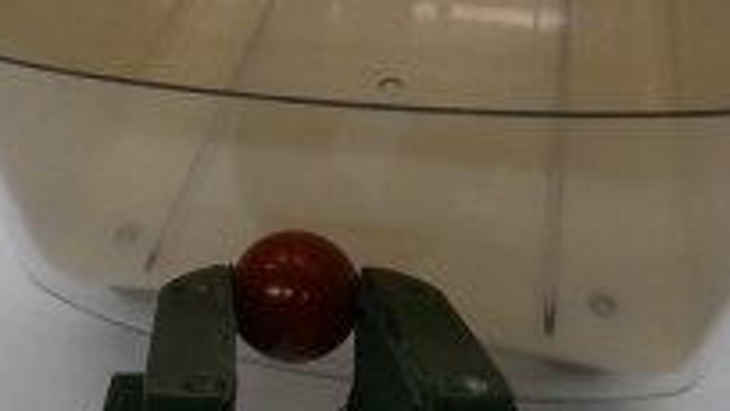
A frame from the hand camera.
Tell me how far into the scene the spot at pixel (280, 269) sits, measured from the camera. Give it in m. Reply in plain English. Around 0.098 m.
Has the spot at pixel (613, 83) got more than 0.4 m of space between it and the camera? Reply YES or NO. NO
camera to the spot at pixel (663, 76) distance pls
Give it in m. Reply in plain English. 0.221 m, roughly.
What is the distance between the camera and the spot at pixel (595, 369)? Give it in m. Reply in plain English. Approximately 0.147 m.
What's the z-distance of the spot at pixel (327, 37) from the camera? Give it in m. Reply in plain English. 0.238 m, roughly.
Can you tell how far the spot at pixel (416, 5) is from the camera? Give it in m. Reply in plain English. I'd estimate 0.247 m.
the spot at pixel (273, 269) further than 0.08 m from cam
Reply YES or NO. YES
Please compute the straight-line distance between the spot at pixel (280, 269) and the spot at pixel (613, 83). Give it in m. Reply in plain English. They're about 0.147 m apart.
